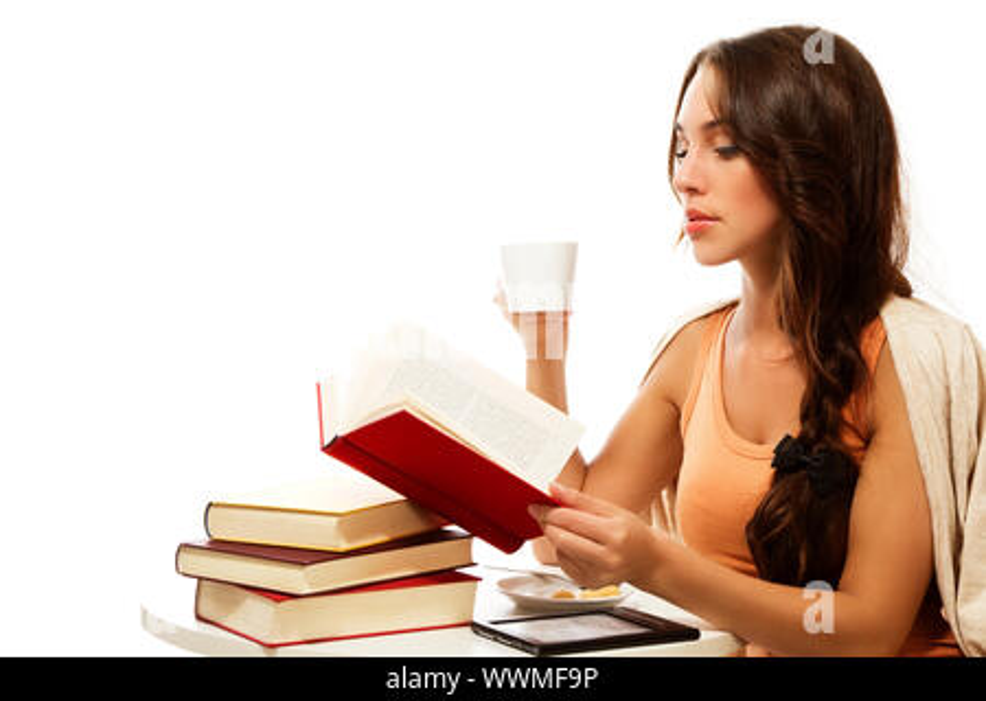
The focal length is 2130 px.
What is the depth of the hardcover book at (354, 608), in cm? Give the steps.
Edge pixels: (194, 616), (475, 605)
Actual size ≈ 28.5 cm
Size in pixels = √((475 − 194)² + (616 − 605)²) = 281 px
Distance = focal length × actual size ÷ size in pixels = 2130 × 28.5 ÷ 281 = 216.0 cm
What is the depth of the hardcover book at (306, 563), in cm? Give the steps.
Edge pixels: (176, 572), (472, 557)
Actual size ≈ 30.0 cm
Size in pixels = √((472 − 176)² + (572 − 557)²) = 296 px
Distance = focal length × actual size ÷ size in pixels = 2130 × 30.0 ÷ 296 = 215.9 cm
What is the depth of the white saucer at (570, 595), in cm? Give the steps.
Edge pixels: (497, 588), (627, 595)
Actual size ≈ 13.9 cm
Size in pixels = √((627 − 497)² + (595 − 588)²) = 130 px
Distance = focal length × actual size ÷ size in pixels = 2130 × 13.9 ÷ 130 = 227.7 cm
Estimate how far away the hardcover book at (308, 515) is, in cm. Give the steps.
Edge pixels: (204, 524), (442, 524)
Actual size ≈ 24.2 cm
Size in pixels = 442 − 204 = 238 px
Distance = focal length × actual size ÷ size in pixels = 2130 × 24.2 ÷ 238 = 216.6 cm
